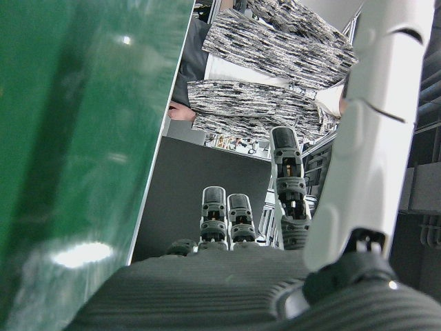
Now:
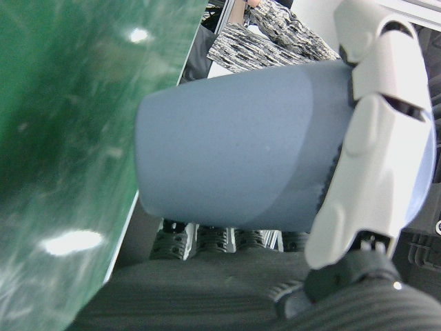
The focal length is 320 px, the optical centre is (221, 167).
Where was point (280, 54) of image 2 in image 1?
[274, 37]
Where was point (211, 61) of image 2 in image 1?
[206, 53]
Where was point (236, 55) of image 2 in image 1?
[231, 44]
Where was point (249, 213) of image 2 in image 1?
moved
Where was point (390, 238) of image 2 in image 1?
on the gripper
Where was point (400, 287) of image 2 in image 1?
on the gripper
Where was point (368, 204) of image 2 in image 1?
moved
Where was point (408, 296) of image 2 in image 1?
on the gripper
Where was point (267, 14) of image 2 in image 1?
out of view
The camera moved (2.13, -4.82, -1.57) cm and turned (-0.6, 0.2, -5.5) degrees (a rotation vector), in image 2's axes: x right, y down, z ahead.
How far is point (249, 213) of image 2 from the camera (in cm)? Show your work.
Match in image 1: it moved, so can't triangulate
Estimated depth ≈ 12.6 cm
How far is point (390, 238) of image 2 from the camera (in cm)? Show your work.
Match in image 1: it moves with the camera, so can't triangulate
Estimated depth ≈ 7.8 cm
